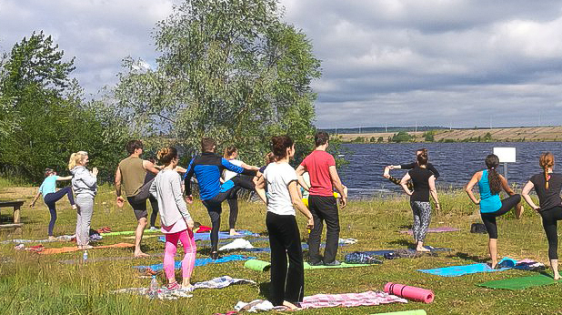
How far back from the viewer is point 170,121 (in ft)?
114

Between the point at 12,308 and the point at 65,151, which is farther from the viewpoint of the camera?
the point at 65,151

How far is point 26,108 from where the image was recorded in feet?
146

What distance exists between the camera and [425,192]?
13701mm

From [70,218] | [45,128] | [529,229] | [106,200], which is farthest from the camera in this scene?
[45,128]

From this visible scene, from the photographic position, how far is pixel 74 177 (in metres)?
14.5

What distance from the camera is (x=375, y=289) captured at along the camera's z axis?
413 inches

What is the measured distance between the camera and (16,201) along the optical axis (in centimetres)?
2110

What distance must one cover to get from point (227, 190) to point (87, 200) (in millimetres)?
2743

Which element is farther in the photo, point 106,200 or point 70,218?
point 106,200

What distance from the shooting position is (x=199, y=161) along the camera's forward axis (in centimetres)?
1327

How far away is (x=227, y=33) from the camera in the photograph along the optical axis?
1384 inches

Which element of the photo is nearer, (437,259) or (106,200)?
(437,259)

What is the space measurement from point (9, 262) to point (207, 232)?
636cm

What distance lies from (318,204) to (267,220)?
3.07m

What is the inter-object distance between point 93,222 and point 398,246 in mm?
9704

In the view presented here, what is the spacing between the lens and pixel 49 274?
10.4 meters

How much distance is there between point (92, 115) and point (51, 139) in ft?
17.3

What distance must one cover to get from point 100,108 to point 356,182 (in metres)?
26.9

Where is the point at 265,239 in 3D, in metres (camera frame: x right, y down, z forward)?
(-0.29, 1.72, 16.32)

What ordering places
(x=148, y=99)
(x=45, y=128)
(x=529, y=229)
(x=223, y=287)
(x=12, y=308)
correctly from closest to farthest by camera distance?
(x=12, y=308) < (x=223, y=287) < (x=529, y=229) < (x=148, y=99) < (x=45, y=128)

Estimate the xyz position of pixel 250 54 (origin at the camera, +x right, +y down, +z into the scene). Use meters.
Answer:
(-1.38, -4.80, 35.51)

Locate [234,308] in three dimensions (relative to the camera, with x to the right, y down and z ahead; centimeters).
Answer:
(-54, 178, 933)
